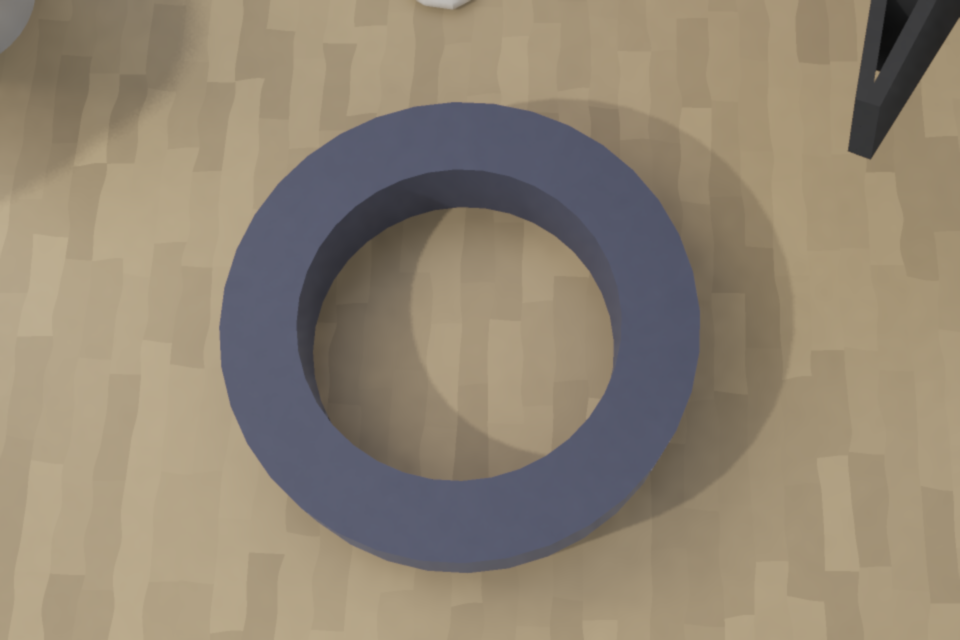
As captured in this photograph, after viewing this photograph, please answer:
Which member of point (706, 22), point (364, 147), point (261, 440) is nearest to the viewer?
point (261, 440)

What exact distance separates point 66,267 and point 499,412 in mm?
119

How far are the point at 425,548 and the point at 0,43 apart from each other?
185 millimetres

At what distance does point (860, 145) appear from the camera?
18.6 cm

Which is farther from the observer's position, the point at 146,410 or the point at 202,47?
the point at 202,47

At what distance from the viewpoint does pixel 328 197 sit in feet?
0.949

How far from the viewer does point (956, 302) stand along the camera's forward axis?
30.2 cm

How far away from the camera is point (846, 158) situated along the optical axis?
0.314 m

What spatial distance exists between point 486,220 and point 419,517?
8.5cm

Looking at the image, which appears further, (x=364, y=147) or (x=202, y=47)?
(x=202, y=47)

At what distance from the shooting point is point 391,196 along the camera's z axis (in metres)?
0.296

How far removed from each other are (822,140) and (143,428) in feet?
0.625

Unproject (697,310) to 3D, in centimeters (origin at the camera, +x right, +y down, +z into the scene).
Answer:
(5.1, -0.2, 27.8)

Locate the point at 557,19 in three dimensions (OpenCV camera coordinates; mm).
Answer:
(21, -83, 329)

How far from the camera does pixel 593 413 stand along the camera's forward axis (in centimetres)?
27.2

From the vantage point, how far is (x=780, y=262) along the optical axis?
1.005 ft

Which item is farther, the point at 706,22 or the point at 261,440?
the point at 706,22

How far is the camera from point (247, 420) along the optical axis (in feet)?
0.898

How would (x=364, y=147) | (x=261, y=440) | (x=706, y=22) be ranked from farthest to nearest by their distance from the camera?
(x=706, y=22) > (x=364, y=147) > (x=261, y=440)

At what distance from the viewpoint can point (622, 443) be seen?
0.269 meters

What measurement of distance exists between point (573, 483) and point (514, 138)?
0.086 m

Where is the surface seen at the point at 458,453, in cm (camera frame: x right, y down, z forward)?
(-0.5, 3.3, 29.4)

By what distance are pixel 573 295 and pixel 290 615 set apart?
0.345ft
